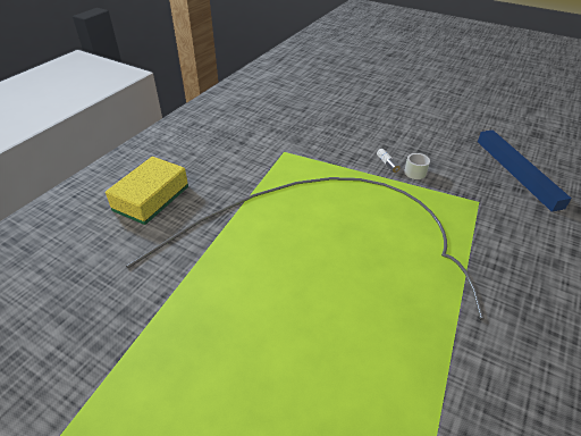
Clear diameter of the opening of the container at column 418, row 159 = 3cm
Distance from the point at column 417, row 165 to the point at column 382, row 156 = 6cm
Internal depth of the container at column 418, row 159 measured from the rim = 2cm
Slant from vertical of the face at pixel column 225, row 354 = 90°
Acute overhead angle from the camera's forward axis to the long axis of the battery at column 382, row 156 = 21°
